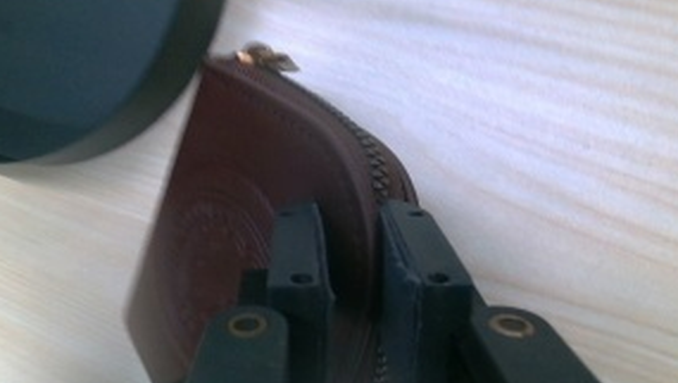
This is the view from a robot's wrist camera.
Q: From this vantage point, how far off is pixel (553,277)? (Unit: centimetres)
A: 17.3
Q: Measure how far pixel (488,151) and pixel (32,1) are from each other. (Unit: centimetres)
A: 17.9
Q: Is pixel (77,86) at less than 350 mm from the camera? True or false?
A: true
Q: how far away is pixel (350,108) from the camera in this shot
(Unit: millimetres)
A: 180
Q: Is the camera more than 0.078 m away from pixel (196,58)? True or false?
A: true
